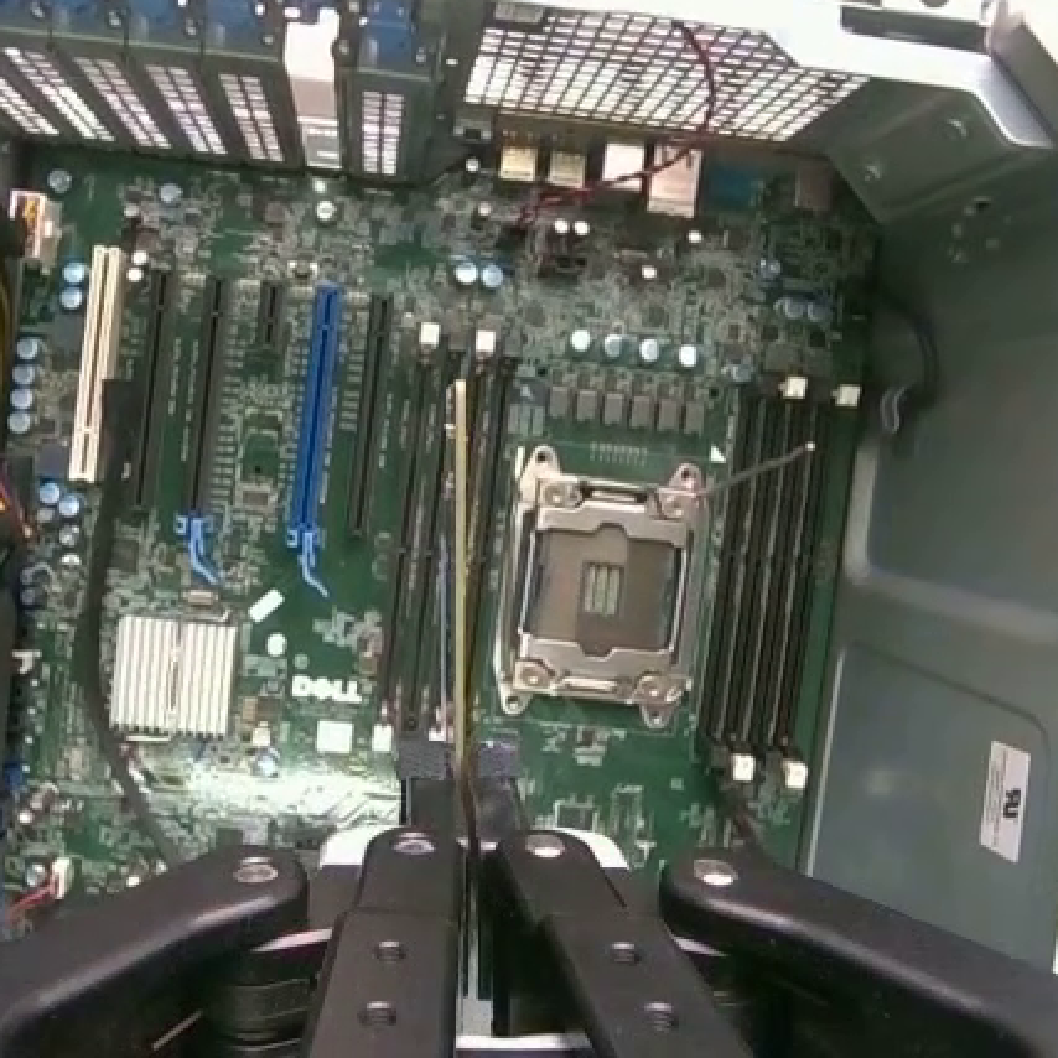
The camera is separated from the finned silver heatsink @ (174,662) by 36.5cm.
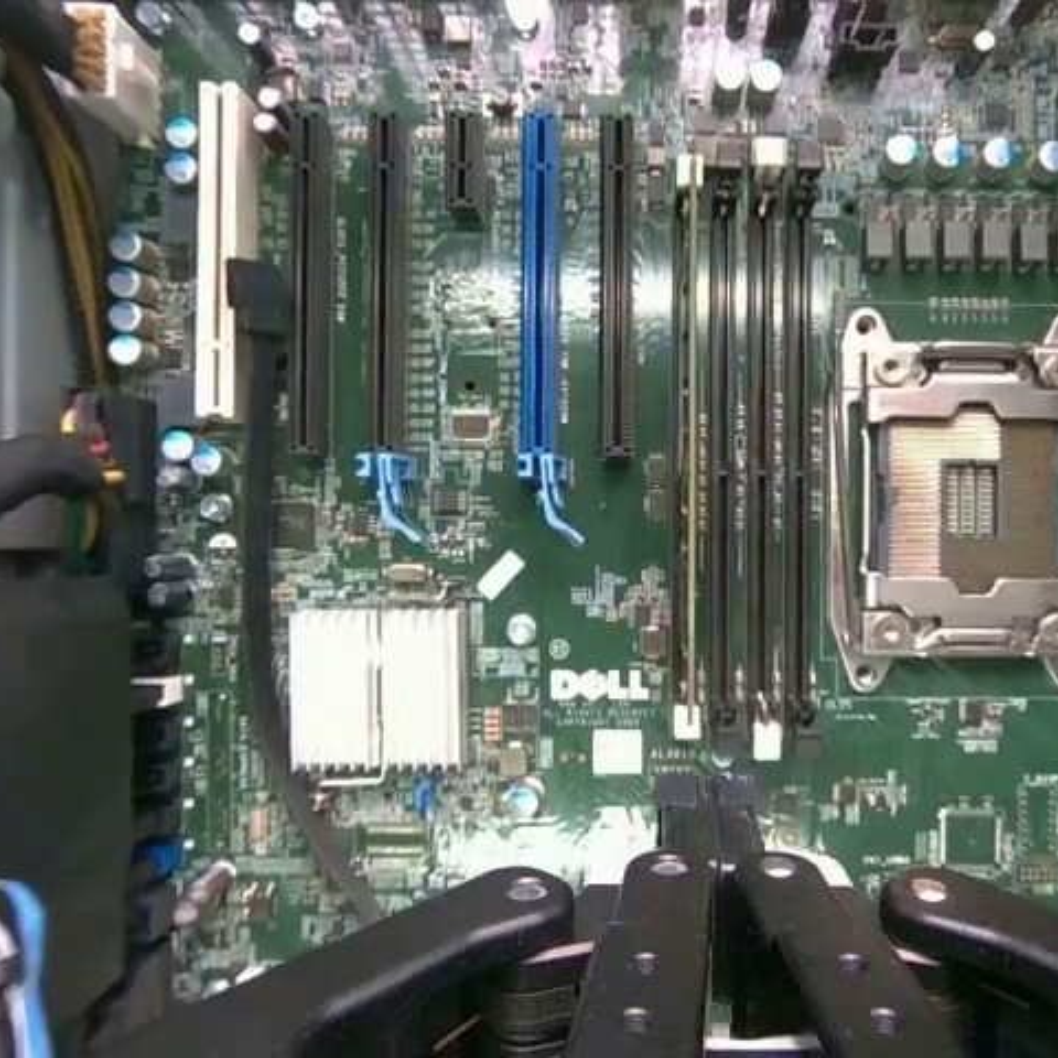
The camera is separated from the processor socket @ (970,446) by 23.3cm.
